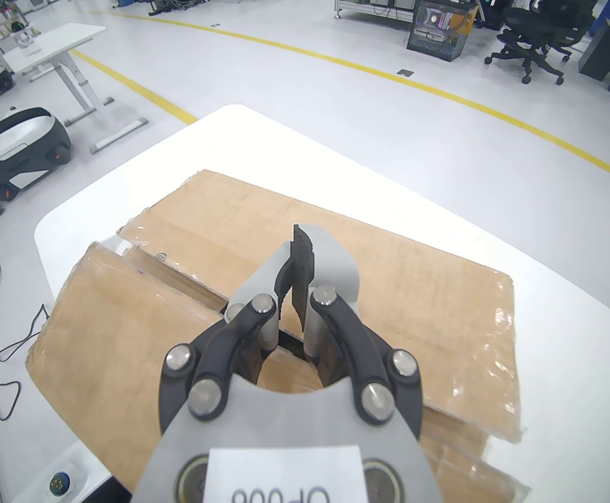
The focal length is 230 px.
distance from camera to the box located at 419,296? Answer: About 6.5 inches from the camera.
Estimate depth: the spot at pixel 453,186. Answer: Its depth is about 46.7 inches.
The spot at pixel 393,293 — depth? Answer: The spot at pixel 393,293 sits about 6.6 inches away.
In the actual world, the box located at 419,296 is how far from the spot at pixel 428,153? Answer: The distance is about 58.2 inches.
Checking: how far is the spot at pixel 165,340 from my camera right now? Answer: Estimated at 6.3 inches.
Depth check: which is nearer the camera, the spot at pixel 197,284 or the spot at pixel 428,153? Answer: Pretty sure it's the spot at pixel 197,284.
